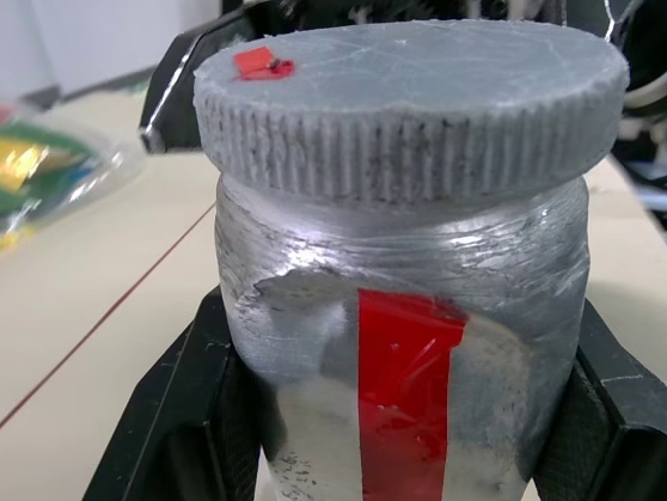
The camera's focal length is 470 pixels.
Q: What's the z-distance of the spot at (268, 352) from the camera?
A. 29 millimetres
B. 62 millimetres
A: B
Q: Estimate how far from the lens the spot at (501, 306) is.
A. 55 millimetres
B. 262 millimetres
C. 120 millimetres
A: A
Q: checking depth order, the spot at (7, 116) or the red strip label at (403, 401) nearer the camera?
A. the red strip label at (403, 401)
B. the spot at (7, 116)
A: A
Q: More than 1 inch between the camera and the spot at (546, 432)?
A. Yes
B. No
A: A
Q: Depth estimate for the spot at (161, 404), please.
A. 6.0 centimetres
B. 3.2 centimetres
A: A
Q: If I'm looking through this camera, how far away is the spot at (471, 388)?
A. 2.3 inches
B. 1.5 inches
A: A
